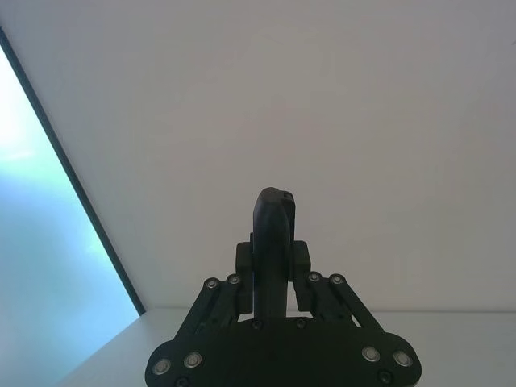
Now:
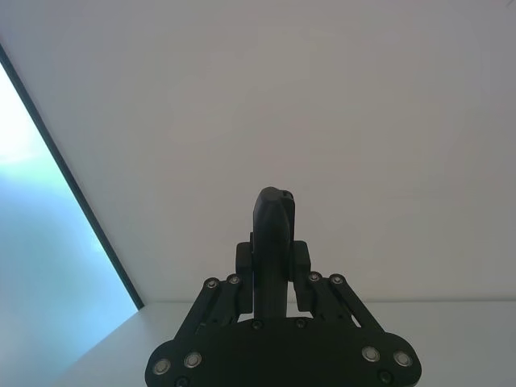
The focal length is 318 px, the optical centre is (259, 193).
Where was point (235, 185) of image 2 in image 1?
[247, 193]
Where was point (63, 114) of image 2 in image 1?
[70, 113]
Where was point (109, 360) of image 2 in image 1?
[109, 364]
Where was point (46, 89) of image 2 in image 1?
[53, 88]
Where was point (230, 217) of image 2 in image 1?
[239, 224]
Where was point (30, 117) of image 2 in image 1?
[34, 114]
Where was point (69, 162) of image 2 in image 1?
[73, 161]
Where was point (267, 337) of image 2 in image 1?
on the gripper
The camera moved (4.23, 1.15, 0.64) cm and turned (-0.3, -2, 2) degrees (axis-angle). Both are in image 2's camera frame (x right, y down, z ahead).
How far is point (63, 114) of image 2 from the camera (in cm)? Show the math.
In image 1: (70, 113)
Lens distortion: small
Corrected for the turn = (70, 113) rotated by (0.3, 2, -2) degrees = (82, 119)
Parallax in x = 82 − 63 = 19 px
Pixels from centre = 82 − 259 = -177 px
Depth = (focal length × move right − pixels from centre × move ahead) ÷ parallax = (318 × 4.23 − (-177) × 0.64) ÷ 19 = (1345.14 − (-113.28)) ÷ 19 = 1458.42 ÷ 19 = 76.8 cm
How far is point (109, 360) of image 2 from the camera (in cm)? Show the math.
In image 1: (109, 364)
Lens distortion: small
Corrected for the turn = (109, 364) rotated by (0.3, 2, -2) degrees = (129, 364)
Parallax in x = 129 − 109 = 20 px
Pixels from centre = 129 − 259 = -130 px
Depth = (focal length × move right − pixels from centre × move ahead) ÷ parallax = (318 × 4.23 − (-130) × 0.64) ÷ 20 = (1345.14 − (-83.2)) ÷ 20 = 1428.34 ÷ 20 = 71.4 cm
